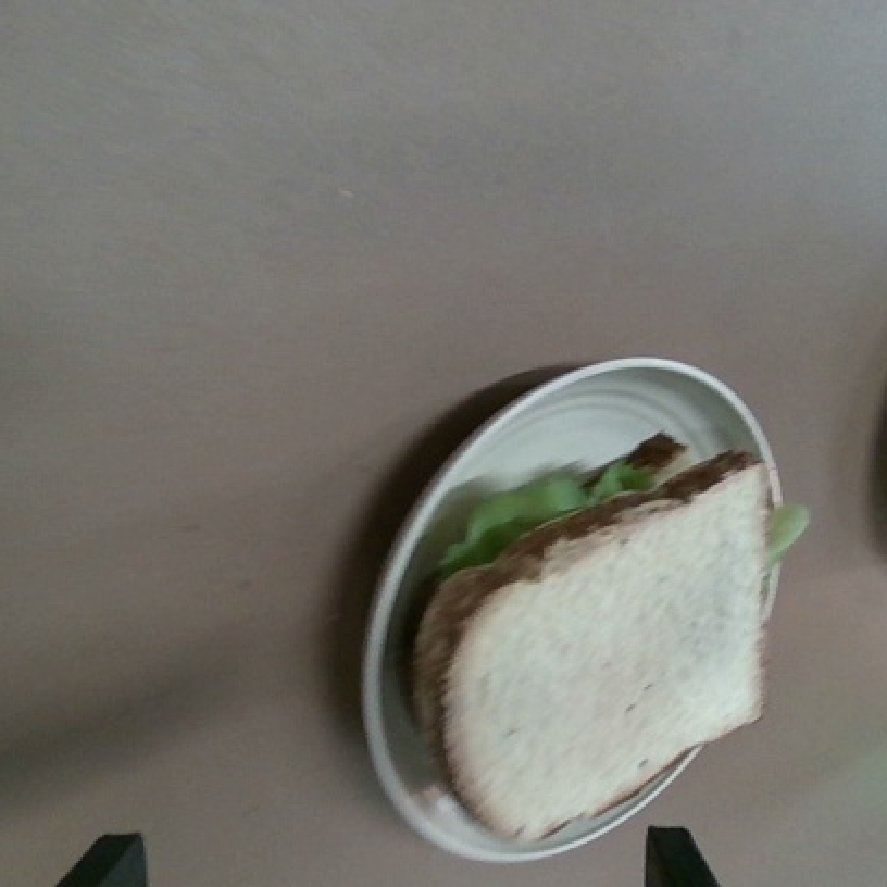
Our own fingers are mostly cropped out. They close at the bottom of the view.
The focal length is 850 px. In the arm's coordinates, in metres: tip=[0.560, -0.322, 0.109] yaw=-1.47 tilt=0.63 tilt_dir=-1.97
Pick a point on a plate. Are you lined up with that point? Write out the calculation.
Plate: pixel (407, 655)
Going straight down, the gripper lands at: (211, 621)
Gap right in the image ≈ 0.062 m
Gap up in the image ≈ -0.026 m
Image right, in the arm's axes = (cos(yaw), sin(yaw)) = (cos(-1.47), sin(-1.47)) = (0.101, -0.995)
Image up, in the arm's axes = (-sin(yaw), cos(yaw)) = (0.995, 0.101)
Move = gap right × image right + gap up × image up = 0.062 × (0.101, -0.995) + (-0.026) × (0.995, 0.101) = (-0.020, -0.064) m
Target = tip + move = (0.560, -0.322) + (-0.020, -0.064) = (0.540, -0.386) m
Distance to move = √((-0.020)² + (-0.064)²) = 0.067 m
Lined up (within 0.02 m)? 0.067 ≥ 0.02, so no
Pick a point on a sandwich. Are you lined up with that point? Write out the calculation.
Sandwich: pixel (605, 640)
Going straight down, the gripper lands at: (211, 621)
Gap right in the image ≈ 0.113 m
Gap up in the image ≈ -0.017 m
Image right, in the arm's axes = (cos(yaw), sin(yaw)) = (cos(-1.47), sin(-1.47)) = (0.101, -0.995)
Image up, in the arm's axes = (-sin(yaw), cos(yaw)) = (0.995, 0.101)
Move = gap right × image right + gap up × image up = 0.113 × (0.101, -0.995) + (-0.017) × (0.995, 0.101) = (-0.006, -0.114) m
Target = tip + move = (0.560, -0.322) + (-0.006, -0.114) = (0.554, -0.436) m
Distance to move = √((-0.006)² + (-0.114)²) = 0.114 m
Lined up (within 0.02 m)? 0.114 ≥ 0.02, so no
